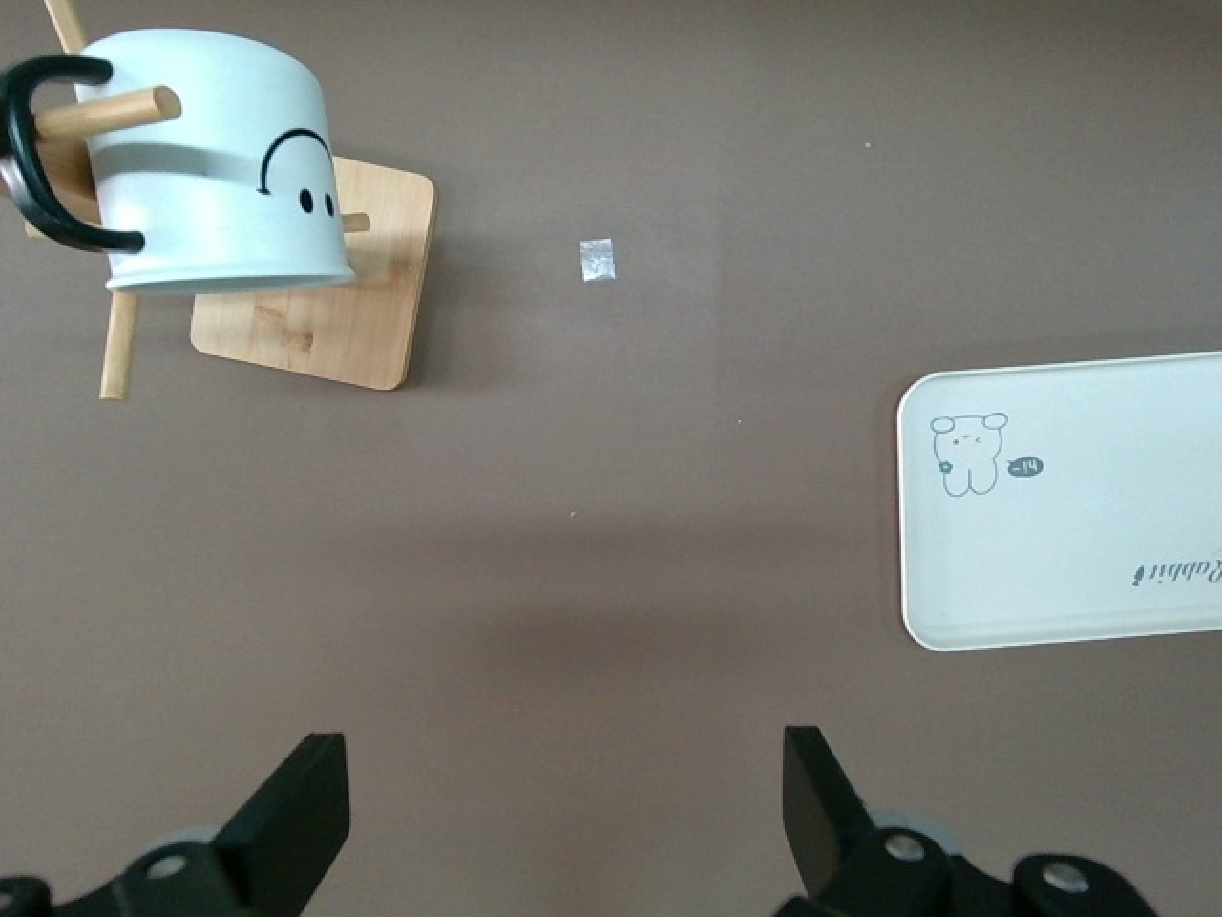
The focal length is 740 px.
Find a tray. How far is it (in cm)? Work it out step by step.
Location: (1062, 488)
Endpoints: (1053, 366), (1073, 639)
Span in the image = sqrt((1073 - 1053)^2 + (639 - 366)^2) = 274 px
Physical span: about 21.9 cm
Depth = focal length * physical span / span in the image = 740 * 21.9 / 274 = 59.1 cm
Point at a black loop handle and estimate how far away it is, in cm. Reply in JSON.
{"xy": [41, 211], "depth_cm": 24.8}
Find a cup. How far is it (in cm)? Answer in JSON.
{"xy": [218, 199], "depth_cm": 27.0}
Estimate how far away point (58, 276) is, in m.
0.555
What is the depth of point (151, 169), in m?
0.260
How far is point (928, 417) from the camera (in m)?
0.569
